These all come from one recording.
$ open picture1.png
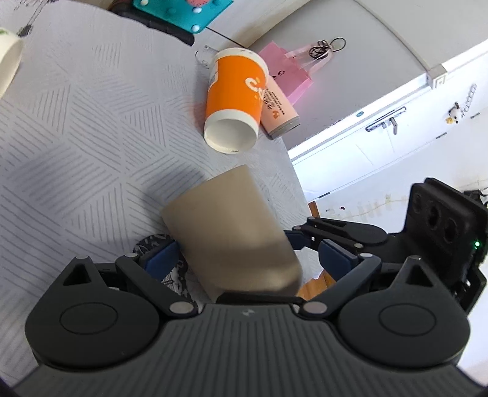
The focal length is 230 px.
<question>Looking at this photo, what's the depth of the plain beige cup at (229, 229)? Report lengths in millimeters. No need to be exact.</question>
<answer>136</answer>
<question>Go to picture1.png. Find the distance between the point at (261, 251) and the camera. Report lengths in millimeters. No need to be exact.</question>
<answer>139</answer>
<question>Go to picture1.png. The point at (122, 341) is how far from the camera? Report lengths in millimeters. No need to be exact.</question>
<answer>39</answer>
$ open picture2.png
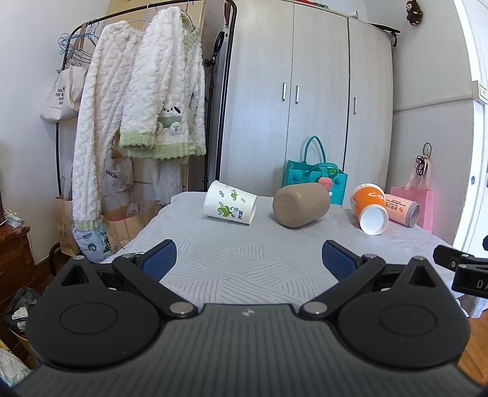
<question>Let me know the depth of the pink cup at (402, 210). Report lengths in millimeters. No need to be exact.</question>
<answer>437</answer>
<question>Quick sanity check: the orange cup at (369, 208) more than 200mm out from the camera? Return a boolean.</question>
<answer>True</answer>
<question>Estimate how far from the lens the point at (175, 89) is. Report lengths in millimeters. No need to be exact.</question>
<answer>753</answer>
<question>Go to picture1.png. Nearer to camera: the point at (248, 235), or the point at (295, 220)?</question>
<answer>point at (248, 235)</answer>
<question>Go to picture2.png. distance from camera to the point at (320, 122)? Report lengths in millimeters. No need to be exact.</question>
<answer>1127</answer>
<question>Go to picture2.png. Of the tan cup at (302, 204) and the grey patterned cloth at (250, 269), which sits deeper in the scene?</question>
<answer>tan cup</answer>
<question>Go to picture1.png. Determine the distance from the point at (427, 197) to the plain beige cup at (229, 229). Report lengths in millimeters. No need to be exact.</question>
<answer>151</answer>
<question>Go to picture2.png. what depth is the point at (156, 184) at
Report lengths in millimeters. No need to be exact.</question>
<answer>1071</answer>
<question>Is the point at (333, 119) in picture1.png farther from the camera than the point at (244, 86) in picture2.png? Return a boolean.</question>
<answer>False</answer>
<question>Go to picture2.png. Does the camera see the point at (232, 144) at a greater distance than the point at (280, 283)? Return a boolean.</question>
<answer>True</answer>
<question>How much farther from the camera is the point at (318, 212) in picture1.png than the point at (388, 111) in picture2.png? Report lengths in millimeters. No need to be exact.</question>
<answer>723</answer>
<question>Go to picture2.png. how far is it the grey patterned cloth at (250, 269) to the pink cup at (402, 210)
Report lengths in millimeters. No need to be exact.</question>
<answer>407</answer>
